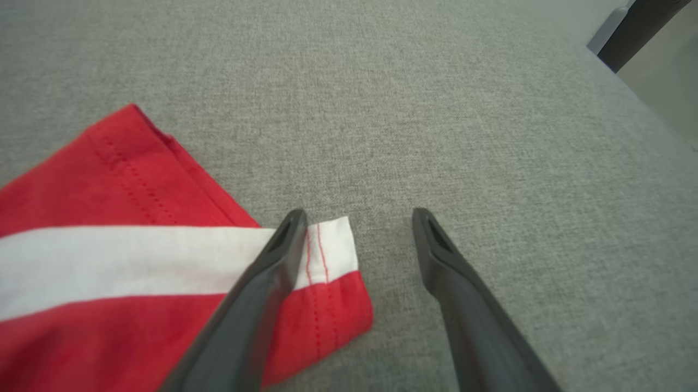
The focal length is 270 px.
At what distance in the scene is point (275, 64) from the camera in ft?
0.462

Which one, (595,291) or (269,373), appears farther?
(595,291)

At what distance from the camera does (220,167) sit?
10.6 cm

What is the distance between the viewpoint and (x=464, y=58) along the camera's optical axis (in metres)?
0.165

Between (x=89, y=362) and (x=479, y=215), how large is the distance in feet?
0.439

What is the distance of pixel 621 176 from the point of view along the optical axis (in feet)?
0.428

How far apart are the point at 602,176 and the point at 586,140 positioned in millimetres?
24

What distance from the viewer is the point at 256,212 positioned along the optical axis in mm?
98

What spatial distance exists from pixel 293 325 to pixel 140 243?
0.055 metres

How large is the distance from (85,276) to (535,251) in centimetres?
15.3

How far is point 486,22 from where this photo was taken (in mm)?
198

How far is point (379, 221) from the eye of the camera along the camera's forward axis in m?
0.102

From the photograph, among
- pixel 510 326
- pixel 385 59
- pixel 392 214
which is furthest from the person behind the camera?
pixel 385 59

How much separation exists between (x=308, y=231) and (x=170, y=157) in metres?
0.055

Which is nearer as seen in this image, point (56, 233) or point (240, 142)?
point (56, 233)

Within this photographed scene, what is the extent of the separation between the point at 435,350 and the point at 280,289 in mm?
52

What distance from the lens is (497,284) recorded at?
0.316ft

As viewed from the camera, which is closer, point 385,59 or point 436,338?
point 436,338

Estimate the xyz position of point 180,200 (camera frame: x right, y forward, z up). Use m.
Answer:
(-0.059, 0.093, -0.002)

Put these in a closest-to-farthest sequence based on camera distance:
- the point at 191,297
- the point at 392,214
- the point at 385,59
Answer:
the point at 191,297 → the point at 392,214 → the point at 385,59

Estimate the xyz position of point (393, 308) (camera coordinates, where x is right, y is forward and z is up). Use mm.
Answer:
(15, 89, -38)

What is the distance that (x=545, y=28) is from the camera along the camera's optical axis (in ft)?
0.684

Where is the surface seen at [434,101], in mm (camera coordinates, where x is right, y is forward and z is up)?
(44, 139, 49)
